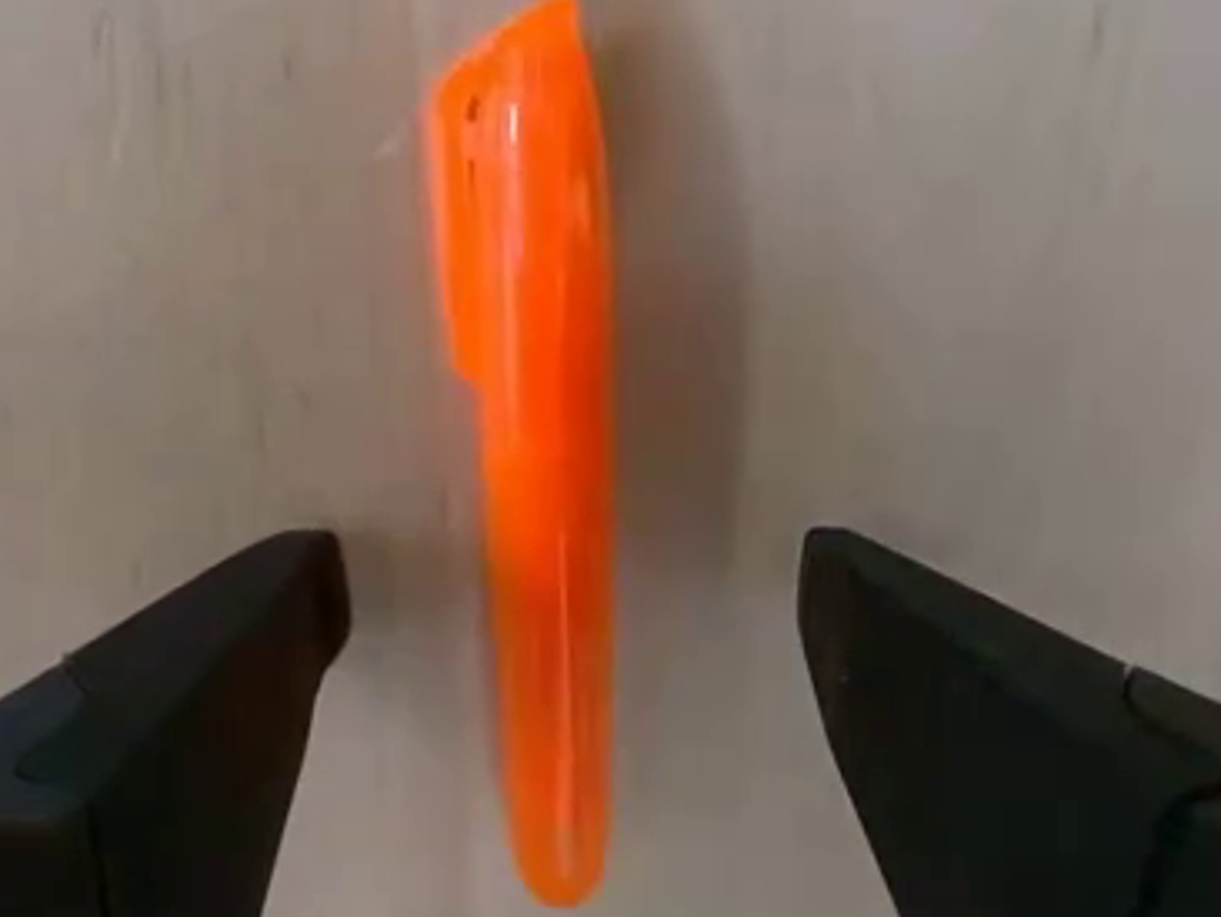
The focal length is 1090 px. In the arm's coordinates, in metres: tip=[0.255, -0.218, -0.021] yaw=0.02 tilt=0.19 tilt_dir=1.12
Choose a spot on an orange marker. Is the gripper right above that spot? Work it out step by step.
Orange marker: at (532, 421)
Spot straight below the gripper: (577, 585)
Offset right in the picture ≈ -0.009 m
Offset up in the picture ≈ 0.022 m
Picture right, in the arm's axes = (cos(yaw), sin(yaw)) = (cos(0.02), sin(0.02)) = (1.000, 0.020)
Picture up, in the arm's axes = (-sin(yaw), cos(yaw)) = (-0.020, 1.000)
Move = offset right × picture right + offset up × picture up = -0.009 × (1.000, 0.020) + 0.022 × (-0.020, 1.000) = (-0.009, 0.022) m
New position = tip + move = (0.255, -0.218) + (-0.009, 0.022) = (0.246, -0.196) m
Distance to move = √((-0.009)² + 0.022²) = 0.024 m
Lined up (within 0.02 m)? 0.024 ≥ 0.02, so no
